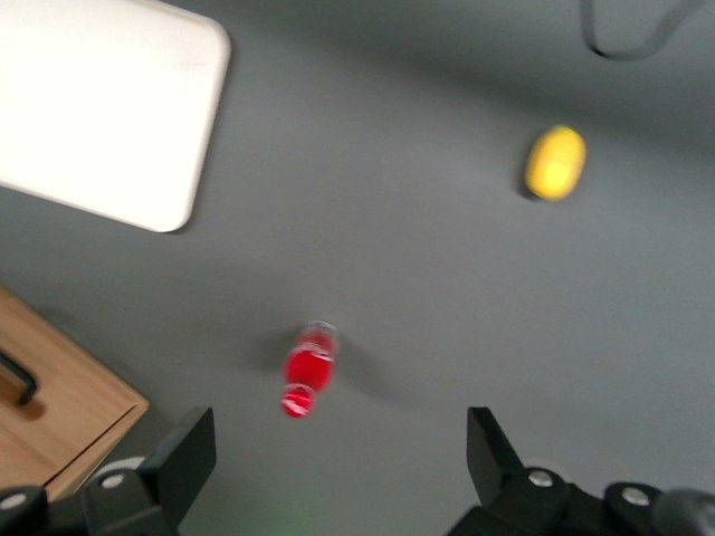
Operator: does the point at 560,260 sit closer to the lens than the point at 507,448 does
Robot: no
Operator: what depth is the point at 406,189 at
Reply in plain English.
Robot: The camera is 55.9 centimeters from the point at 406,189.
Operator: distance camera the point at 8,133
Reply in plain English.
Robot: 54.1 centimeters.
Operator: What's the distance from my viewpoint to the point at 77,465? Reply in plain English.
Robot: Somewhere near 47.0 centimeters.
Operator: Estimate how far from the lens the point at 303,208 is. Reply in plain English.
Robot: The camera is 56.3 centimeters from the point at 303,208.
Operator: Kindly provide the distance between the point at 8,133 and the point at 77,465. Reply in plain English.
Robot: That's roughly 41.8 centimeters.
Operator: Along the viewing direction, how far away is the point at 327,18? Reply in plain English.
Robot: Roughly 51.8 centimeters.
